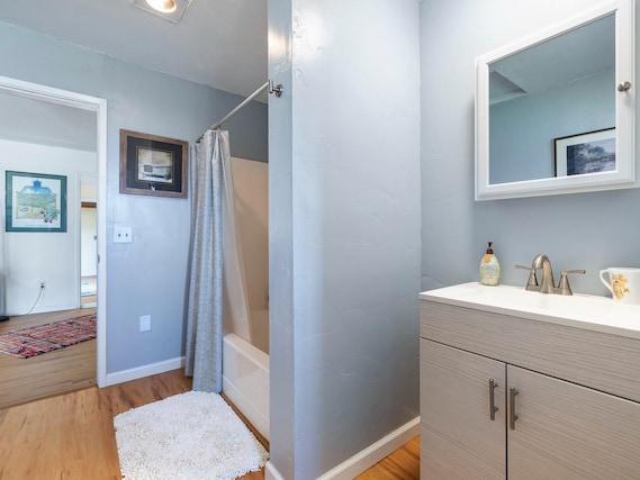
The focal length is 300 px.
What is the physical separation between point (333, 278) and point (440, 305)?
1.33 feet

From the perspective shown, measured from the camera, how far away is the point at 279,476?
115 cm

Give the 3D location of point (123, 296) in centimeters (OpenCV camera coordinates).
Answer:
(-139, 40, 206)

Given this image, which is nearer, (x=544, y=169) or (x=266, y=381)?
(x=544, y=169)

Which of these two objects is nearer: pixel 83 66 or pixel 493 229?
pixel 493 229

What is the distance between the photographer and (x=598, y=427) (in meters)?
0.70

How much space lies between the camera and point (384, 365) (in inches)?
54.1

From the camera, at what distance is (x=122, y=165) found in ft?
6.71

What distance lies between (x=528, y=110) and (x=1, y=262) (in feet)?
18.3

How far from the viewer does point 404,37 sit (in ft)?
4.84

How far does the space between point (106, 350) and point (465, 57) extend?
2738mm

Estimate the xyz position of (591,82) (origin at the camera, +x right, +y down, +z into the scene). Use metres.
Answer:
(0.92, -0.53, 1.02)

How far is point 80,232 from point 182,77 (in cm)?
334

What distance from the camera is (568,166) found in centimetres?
105

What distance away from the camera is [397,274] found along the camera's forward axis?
144cm

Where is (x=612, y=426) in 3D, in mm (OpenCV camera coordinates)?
(667, 427, 686)

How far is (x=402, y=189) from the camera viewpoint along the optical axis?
1.46 metres

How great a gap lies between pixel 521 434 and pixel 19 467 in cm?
200

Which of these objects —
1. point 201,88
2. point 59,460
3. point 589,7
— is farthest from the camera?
point 201,88

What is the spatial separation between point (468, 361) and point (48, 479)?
69.1 inches

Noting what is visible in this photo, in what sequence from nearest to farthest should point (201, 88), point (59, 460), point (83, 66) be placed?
1. point (59, 460)
2. point (83, 66)
3. point (201, 88)

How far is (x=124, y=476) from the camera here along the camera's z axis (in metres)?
1.24

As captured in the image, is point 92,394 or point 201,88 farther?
point 201,88
